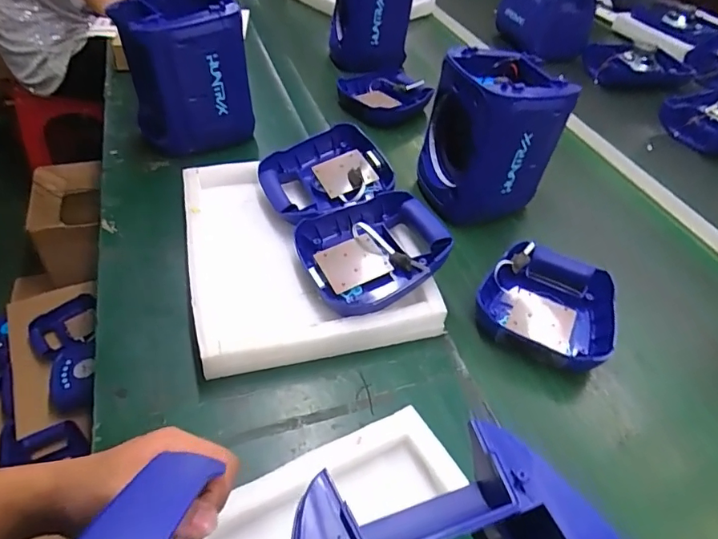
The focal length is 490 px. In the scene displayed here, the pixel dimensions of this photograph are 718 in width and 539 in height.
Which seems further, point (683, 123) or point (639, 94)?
point (639, 94)

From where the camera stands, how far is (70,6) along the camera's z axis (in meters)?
1.35

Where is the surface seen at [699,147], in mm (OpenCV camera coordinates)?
(731, -261, 1053)

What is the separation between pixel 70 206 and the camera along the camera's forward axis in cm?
154.6

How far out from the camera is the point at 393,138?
1014mm

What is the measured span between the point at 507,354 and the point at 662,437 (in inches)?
11.49

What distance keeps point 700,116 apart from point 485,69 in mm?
619

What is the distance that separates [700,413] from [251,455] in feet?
2.04

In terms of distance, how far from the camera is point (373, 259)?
2.039 ft

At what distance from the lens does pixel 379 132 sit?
101.7cm

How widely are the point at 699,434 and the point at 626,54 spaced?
1.00 m

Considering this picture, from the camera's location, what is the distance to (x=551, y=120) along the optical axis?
0.68 m

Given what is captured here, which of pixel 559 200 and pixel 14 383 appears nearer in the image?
pixel 559 200

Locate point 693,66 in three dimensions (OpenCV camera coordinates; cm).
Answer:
(87.8, -53.1, 128.6)

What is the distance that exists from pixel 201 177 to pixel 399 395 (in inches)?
17.46

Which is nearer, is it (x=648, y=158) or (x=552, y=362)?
(x=552, y=362)

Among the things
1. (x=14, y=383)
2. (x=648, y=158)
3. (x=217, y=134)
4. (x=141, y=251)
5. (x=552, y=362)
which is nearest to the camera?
(x=552, y=362)

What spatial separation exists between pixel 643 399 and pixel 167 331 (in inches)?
26.96

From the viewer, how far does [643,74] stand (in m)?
1.26

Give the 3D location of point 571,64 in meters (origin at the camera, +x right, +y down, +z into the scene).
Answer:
(0.575, -0.554, 1.325)

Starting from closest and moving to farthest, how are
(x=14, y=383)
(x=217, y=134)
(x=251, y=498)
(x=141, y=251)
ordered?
(x=251, y=498)
(x=141, y=251)
(x=217, y=134)
(x=14, y=383)

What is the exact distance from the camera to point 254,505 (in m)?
0.41

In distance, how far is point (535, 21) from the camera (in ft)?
4.14
